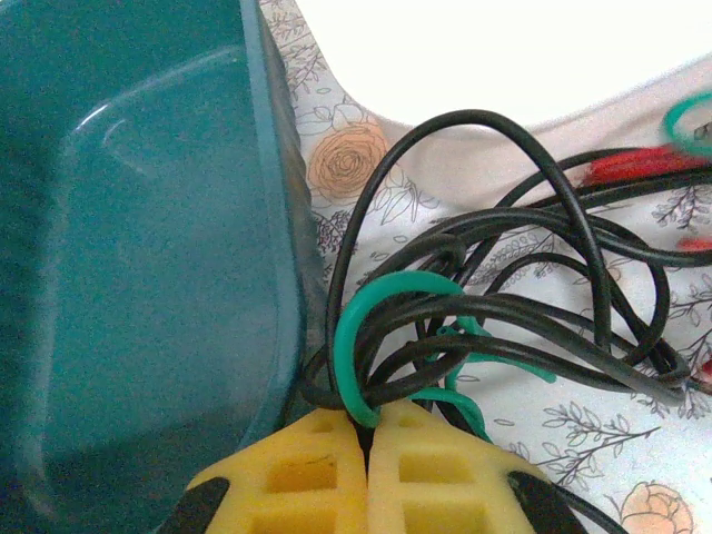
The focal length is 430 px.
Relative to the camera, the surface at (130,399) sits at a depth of 17.5 cm.
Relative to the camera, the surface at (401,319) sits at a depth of 7.7 cm.
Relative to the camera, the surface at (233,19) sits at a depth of 21.3 cm.
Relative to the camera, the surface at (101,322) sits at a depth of 19.4 cm.
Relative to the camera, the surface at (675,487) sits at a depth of 11.6 cm.
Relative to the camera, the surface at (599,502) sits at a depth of 12.0 cm.
